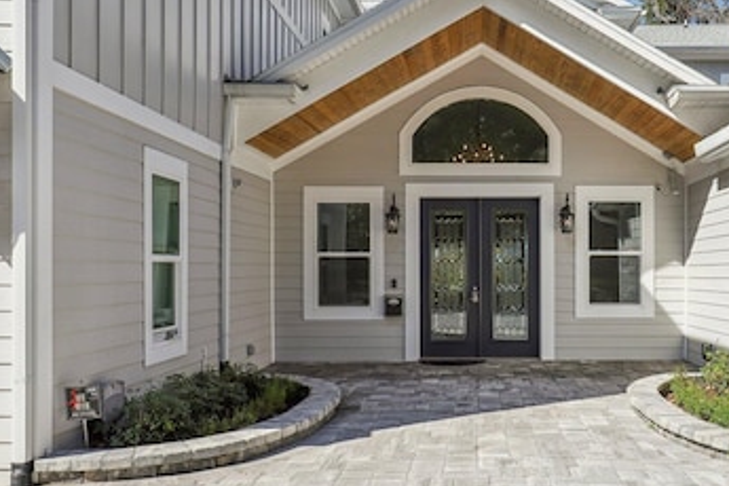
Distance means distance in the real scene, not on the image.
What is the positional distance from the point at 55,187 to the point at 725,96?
5.67 metres

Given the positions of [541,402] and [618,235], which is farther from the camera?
[618,235]

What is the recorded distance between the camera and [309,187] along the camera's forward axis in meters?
10.2

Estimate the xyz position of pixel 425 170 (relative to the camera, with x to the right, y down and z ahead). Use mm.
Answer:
(820, -954, 9987)

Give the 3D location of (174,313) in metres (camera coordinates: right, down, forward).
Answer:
(-1.62, 0.62, 6.94)

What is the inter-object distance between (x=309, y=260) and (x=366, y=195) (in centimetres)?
115

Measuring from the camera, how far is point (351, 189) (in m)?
10.1

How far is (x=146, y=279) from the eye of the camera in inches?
249

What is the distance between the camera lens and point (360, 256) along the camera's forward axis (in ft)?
33.4

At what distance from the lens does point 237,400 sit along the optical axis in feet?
21.4

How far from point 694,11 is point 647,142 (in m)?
17.7

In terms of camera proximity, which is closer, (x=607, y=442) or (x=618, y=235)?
(x=607, y=442)

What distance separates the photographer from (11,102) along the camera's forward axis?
4.89 meters

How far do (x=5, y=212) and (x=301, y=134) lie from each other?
16.1ft

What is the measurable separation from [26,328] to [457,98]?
21.2ft

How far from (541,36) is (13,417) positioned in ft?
18.9

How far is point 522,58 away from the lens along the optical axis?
912 cm

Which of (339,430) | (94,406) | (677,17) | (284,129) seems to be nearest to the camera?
(94,406)

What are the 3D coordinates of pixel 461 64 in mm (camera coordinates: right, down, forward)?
(1268, -2303, 9798)

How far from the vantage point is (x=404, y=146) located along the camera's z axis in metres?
10.0

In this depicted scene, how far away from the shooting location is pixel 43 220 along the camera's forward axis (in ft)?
16.2

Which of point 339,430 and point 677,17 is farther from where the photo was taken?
point 677,17

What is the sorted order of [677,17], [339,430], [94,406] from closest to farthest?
[94,406]
[339,430]
[677,17]
